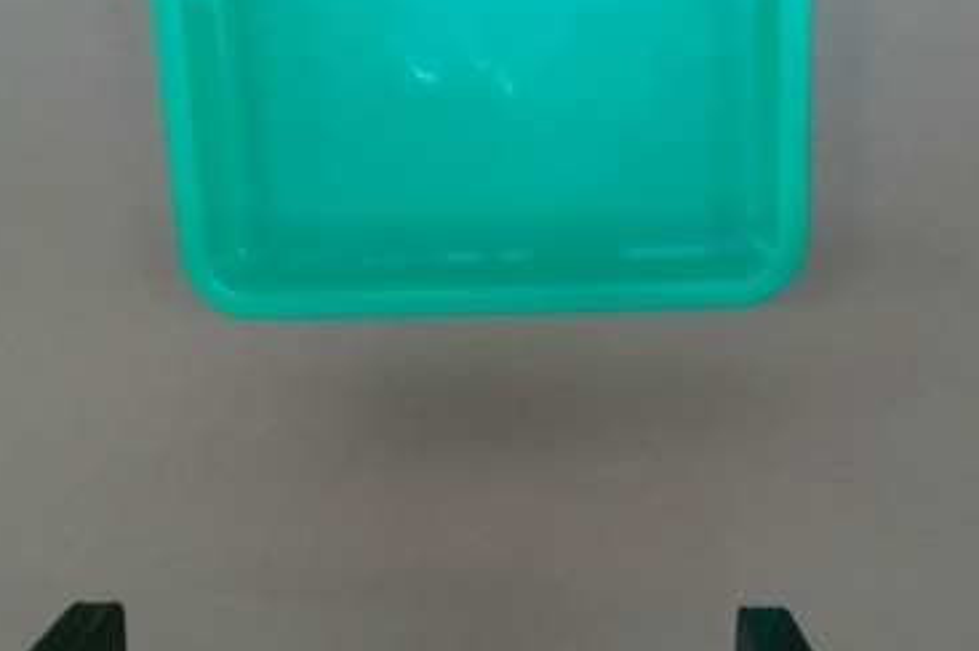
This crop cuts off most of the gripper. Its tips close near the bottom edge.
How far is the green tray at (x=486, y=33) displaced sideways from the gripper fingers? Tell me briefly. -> Close to 0.003 m to the right.
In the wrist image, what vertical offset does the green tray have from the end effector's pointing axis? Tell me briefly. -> Roughly 0.137 m up.
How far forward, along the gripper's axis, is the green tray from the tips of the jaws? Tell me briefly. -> 0.401 m in the pointing direction.
